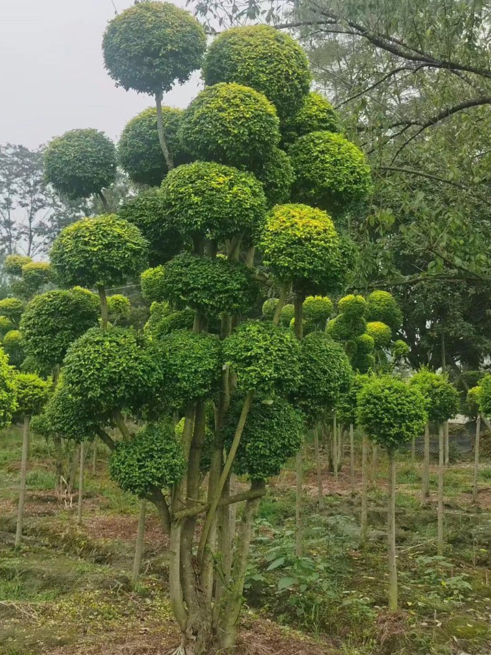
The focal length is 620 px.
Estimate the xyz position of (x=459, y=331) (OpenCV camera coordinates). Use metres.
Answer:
(4.96, 0.10, 14.34)

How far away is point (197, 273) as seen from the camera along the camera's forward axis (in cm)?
397

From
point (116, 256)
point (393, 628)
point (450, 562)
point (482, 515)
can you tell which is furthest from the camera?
point (482, 515)

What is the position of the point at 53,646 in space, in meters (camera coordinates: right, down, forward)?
(-1.37, 2.28, 4.38)

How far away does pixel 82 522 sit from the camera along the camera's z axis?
8.26 m

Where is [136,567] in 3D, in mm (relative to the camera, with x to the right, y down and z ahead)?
(-1013, 2232, 5699)

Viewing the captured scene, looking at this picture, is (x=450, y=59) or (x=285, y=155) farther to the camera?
(x=450, y=59)

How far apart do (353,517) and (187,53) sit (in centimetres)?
638

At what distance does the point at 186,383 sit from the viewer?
12.5ft

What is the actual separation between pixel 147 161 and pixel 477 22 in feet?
9.74

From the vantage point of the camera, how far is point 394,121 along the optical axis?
645 cm

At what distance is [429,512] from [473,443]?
26.8 ft

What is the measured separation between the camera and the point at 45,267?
30.0ft

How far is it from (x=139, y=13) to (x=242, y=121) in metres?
1.18

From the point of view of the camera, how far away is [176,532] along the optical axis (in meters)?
4.15

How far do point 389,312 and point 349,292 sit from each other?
0.58 m

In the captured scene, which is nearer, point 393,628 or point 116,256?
point 116,256

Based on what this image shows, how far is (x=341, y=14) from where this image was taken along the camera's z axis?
5.31m

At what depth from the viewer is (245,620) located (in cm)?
482

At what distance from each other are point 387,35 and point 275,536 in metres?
5.52

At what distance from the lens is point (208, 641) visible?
412 cm

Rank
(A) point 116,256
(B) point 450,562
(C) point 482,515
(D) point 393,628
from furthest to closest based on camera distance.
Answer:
(C) point 482,515, (B) point 450,562, (D) point 393,628, (A) point 116,256

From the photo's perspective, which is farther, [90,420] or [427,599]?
[427,599]
